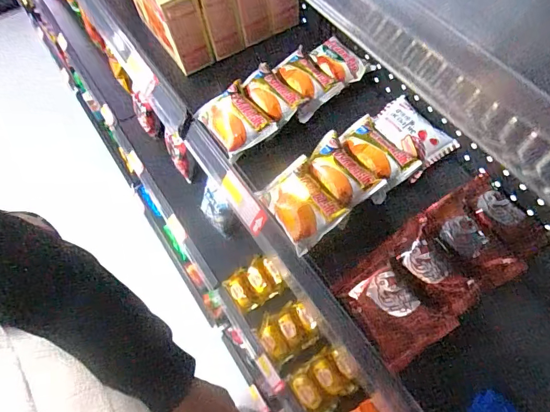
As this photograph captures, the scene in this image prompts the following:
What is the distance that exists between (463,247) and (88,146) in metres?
2.067

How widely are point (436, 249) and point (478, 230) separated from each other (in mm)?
56

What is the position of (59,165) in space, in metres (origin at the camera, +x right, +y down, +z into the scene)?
(-1.128, -0.216, 2.174)

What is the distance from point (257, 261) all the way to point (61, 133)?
155.4 centimetres

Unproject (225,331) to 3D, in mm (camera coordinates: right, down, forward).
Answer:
(-149, 388, 1237)

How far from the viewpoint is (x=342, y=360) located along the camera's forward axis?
0.885 m

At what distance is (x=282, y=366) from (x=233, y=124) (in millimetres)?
623

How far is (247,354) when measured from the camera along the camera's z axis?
1184 mm

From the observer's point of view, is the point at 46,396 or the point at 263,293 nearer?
the point at 46,396

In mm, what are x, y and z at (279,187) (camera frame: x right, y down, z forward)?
(6, -22, 467)

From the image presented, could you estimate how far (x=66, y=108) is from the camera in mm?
2000

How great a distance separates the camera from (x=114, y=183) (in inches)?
88.98

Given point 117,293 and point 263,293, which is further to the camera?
point 263,293

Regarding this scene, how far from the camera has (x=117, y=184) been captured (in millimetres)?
2255

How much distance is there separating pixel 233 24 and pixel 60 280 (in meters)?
0.408

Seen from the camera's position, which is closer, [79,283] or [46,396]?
[46,396]

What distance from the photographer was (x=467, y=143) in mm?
474

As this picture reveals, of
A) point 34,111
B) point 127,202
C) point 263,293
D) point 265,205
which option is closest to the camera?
point 265,205

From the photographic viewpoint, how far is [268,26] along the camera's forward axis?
2.056 ft

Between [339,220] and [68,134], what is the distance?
6.551ft

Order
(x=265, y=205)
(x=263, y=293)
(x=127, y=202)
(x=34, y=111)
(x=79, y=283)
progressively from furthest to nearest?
(x=127, y=202), (x=34, y=111), (x=263, y=293), (x=265, y=205), (x=79, y=283)

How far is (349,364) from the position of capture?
0.874 m

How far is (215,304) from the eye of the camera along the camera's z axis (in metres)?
1.255
